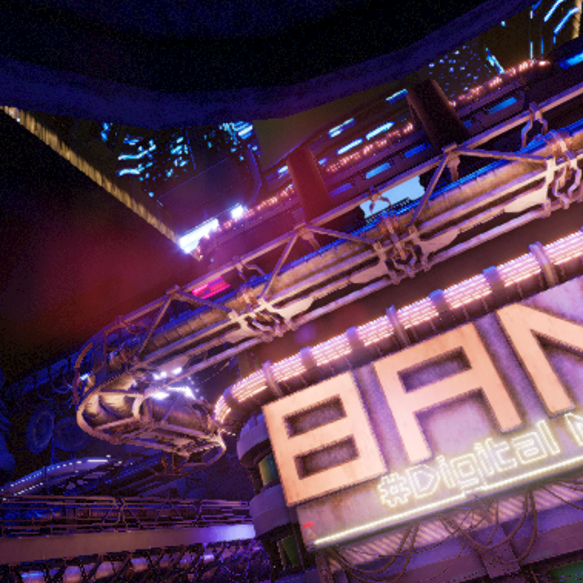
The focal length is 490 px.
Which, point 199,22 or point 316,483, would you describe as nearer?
point 199,22

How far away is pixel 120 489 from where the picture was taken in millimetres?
30893

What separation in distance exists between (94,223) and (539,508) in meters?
74.5

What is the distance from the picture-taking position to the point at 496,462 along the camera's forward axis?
13.9 m

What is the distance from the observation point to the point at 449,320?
16935 mm

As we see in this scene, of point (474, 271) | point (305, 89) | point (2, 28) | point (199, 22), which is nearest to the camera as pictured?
point (2, 28)

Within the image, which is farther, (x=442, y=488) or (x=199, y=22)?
(x=442, y=488)

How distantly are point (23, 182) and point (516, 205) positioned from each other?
6693 cm

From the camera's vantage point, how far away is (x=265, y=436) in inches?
718

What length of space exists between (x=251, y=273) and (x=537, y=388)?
13625mm

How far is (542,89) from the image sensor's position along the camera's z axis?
68.6 feet

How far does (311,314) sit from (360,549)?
25.4ft

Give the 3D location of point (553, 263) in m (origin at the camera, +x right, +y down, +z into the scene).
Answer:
(8.29, -0.83, 15.89)

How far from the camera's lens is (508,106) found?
5539cm

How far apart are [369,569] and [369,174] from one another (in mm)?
50885

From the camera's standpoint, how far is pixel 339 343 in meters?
17.5

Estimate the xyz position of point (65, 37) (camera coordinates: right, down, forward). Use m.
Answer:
(-0.48, -0.53, 1.05)

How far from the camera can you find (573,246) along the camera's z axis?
1568 cm

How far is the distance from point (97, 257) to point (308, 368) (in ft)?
228

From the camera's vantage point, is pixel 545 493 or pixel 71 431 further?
pixel 71 431

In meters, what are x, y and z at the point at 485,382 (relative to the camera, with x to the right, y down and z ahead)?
(5.61, 2.68, 14.31)

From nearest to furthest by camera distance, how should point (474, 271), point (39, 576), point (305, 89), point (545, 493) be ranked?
point (305, 89), point (545, 493), point (39, 576), point (474, 271)

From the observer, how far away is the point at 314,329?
22796 millimetres
